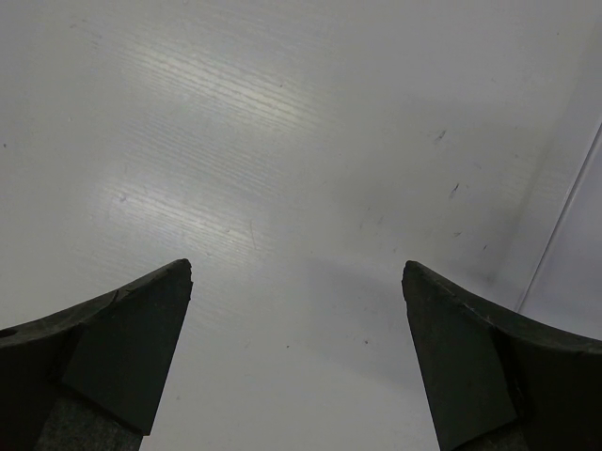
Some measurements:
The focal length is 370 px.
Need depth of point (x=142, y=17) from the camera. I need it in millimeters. Somewhere near 257 millimeters.
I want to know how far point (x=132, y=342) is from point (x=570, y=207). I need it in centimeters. Looks like 25.2 centimeters.
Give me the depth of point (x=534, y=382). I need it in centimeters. Around 6.2 centimeters.
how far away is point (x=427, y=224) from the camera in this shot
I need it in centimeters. Close to 24.6 centimeters.
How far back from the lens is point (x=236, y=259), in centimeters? Estimated at 27.1 centimeters.
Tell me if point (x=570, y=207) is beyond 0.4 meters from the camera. no
